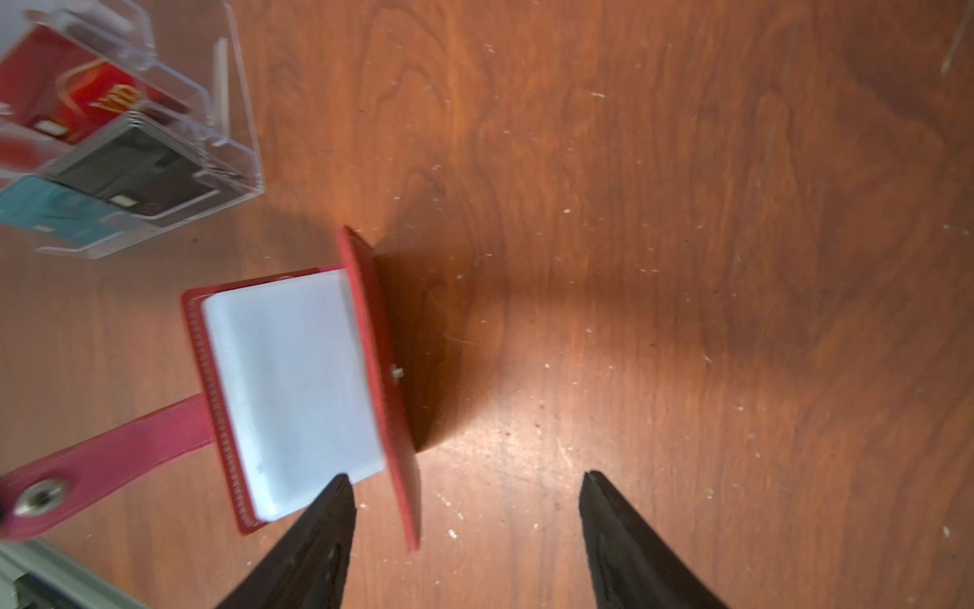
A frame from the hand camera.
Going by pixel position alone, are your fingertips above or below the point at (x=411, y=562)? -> above
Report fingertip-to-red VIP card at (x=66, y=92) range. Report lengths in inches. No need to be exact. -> ~10 inches
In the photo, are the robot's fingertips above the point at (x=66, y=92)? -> no
